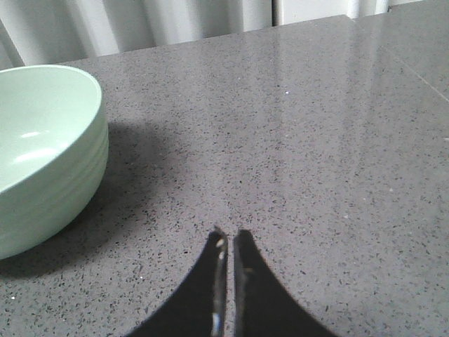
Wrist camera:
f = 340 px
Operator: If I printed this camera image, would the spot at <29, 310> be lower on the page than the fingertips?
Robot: yes
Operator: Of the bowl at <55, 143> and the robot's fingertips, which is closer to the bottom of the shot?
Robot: the robot's fingertips
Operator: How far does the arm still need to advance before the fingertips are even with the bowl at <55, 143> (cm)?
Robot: ~24.6 cm
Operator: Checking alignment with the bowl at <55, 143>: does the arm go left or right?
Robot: left
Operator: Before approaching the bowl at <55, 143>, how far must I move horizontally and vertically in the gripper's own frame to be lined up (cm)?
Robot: 17.5 cm to the left, 3.8 cm down
